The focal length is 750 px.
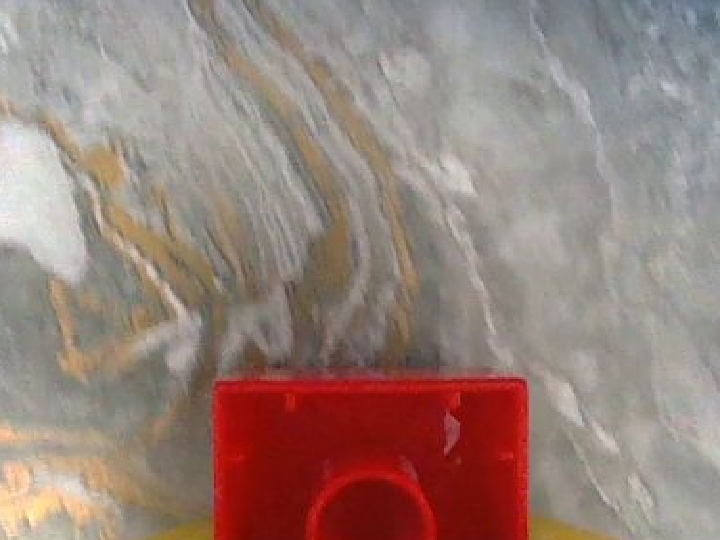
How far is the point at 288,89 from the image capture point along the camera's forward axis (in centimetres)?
9.8

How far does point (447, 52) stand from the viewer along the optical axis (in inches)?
3.93

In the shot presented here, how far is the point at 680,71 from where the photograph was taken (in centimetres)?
10.3

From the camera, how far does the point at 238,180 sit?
0.097 m

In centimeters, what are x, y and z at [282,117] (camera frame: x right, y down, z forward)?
(-1.0, -2.0, 9.7)

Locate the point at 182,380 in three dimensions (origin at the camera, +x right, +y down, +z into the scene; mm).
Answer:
(-23, 14, 96)

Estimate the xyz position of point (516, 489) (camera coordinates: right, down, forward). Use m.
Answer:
(0.015, 0.022, 0.074)

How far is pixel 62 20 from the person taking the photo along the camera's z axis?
0.310 ft

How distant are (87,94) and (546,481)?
79 mm

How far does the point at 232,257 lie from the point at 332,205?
0.015 meters

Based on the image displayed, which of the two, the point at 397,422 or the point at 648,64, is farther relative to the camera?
the point at 648,64

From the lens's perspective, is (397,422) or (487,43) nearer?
(397,422)

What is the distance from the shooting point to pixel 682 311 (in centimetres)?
10.3

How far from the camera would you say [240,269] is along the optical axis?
9.7cm

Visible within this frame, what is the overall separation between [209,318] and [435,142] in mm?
38

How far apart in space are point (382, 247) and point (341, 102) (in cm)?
2.0

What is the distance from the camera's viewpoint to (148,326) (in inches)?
3.77

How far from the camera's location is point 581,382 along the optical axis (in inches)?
4.01

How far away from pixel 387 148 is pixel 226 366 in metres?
0.035
